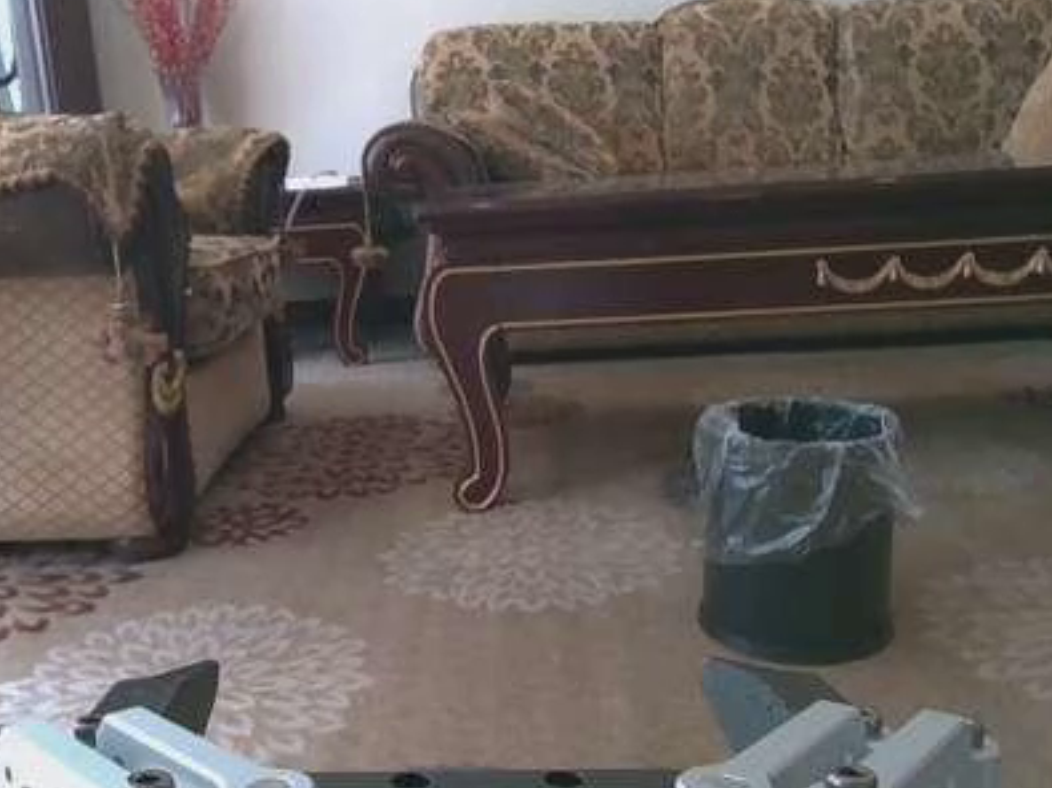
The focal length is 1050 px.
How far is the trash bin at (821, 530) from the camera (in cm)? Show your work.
Actual size ≈ 19.6 cm
Opposite edges: (708, 536), (891, 527)
Size in pixels = √((891 - 708)² + (536 - 527)²) = 183 px
Depth = focal length × actual size / size in pixels = 1050 × 19.6 / 183 = 112.5 cm
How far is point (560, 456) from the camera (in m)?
2.036
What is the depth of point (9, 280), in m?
1.452
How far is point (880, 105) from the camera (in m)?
3.142
